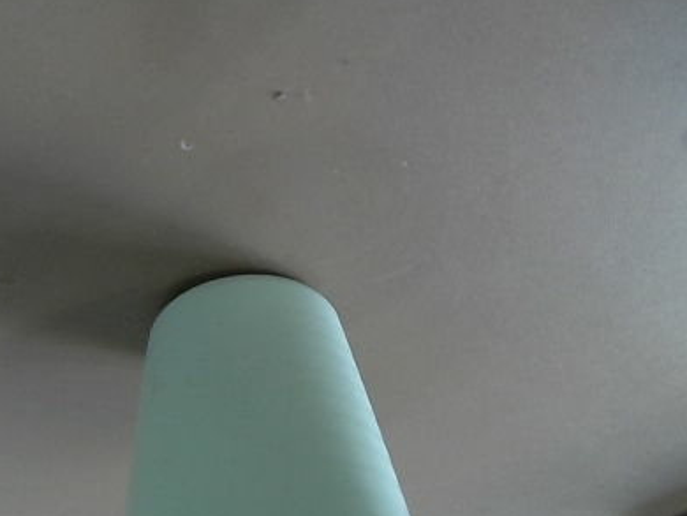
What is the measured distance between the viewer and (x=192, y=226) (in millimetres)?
212

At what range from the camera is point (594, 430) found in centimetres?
34.4

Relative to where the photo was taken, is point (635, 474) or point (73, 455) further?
point (635, 474)

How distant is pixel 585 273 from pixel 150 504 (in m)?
0.148

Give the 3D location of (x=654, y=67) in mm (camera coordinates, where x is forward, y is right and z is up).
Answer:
(198, 73, 45)

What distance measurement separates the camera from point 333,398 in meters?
0.204

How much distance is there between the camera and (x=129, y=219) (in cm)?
20.6

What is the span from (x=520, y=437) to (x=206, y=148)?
0.204m

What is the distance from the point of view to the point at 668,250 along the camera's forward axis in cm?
25.7

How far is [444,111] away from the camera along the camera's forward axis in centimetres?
19.7

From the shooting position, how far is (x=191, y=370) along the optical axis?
207mm

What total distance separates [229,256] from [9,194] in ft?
0.200

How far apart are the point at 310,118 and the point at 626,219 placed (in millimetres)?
104

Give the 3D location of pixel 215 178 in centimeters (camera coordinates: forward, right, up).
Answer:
(20.0, -3.2, 2.0)

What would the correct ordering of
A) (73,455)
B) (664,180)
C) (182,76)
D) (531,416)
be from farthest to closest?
(531,416), (73,455), (664,180), (182,76)

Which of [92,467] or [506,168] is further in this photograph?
[92,467]

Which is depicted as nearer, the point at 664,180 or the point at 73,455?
the point at 664,180

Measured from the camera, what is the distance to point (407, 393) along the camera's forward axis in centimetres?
29.7

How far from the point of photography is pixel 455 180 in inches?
8.51

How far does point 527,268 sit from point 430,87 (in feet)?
0.270

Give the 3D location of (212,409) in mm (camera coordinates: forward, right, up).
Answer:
(195, -31, -36)

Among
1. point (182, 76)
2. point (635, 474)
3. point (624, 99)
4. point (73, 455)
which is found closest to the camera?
point (182, 76)

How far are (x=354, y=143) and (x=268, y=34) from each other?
4.0cm
